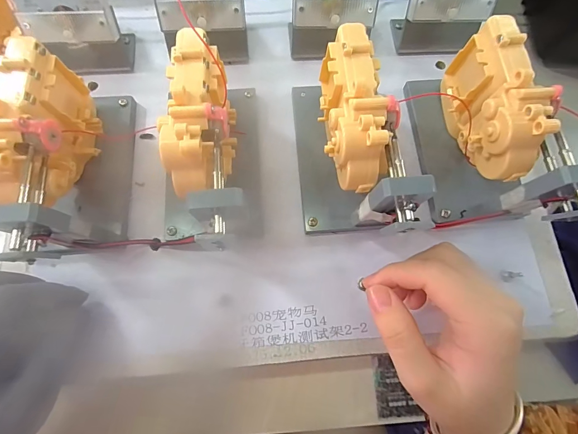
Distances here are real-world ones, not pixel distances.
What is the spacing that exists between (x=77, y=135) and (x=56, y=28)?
8.5 cm

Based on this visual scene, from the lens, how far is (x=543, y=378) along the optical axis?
37.7 cm

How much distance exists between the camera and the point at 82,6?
0.748 ft

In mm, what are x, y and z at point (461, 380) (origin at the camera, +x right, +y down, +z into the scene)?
(88, 83, 176)

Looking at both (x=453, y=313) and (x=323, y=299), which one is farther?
(x=323, y=299)

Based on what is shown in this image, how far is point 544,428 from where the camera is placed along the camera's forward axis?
0.404 meters

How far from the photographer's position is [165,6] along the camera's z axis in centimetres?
23.4

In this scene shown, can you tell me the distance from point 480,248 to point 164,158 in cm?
23.0

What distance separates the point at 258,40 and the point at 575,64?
36.0 cm

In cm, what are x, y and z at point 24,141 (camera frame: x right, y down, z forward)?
(-14.3, -4.1, 17.6)

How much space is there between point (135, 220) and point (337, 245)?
150 millimetres

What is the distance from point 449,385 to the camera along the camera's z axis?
0.177 m

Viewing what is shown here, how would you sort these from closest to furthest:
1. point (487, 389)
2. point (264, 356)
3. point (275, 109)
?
point (487, 389) → point (264, 356) → point (275, 109)

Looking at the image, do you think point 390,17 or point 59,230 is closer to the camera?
point 59,230

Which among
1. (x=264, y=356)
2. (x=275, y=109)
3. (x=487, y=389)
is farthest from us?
(x=275, y=109)

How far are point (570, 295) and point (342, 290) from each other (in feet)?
0.533

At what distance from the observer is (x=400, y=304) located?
18.5cm

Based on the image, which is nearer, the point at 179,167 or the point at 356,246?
the point at 179,167

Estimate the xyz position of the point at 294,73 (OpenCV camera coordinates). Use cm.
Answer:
(0.4, -12.4, 27.8)

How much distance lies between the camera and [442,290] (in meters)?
0.175

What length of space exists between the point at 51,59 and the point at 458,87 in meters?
0.275

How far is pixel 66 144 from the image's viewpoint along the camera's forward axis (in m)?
0.219

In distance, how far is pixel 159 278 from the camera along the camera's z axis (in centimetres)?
23.6
